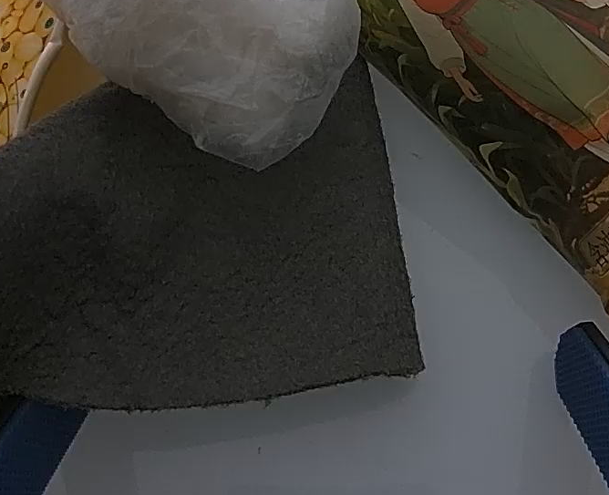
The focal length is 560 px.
Estimate the camera's range to the green snack bag at (533, 46). No need to be exact. -> 102mm.
How far away from the viewer does point (128, 386) sit? No need to be exact. -> 99mm.
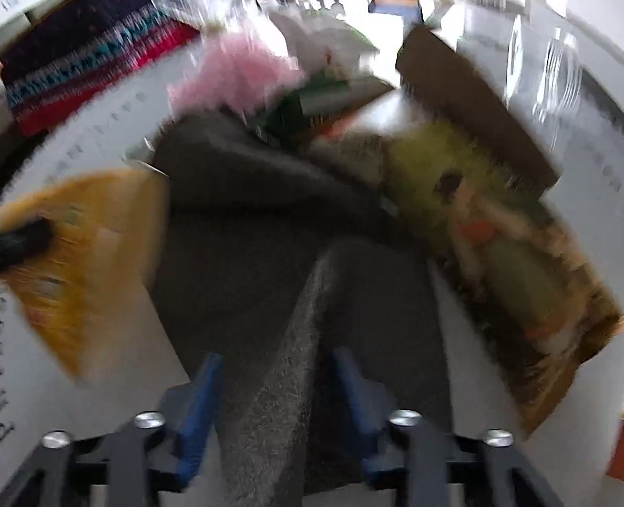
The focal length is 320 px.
Estimate the camera's range to the printed snack bag at (513, 260). No need to be exact. -> 102mm.
How far away from the viewer does the yellow cup at (103, 260) sit? No need to be exact. -> 103mm.
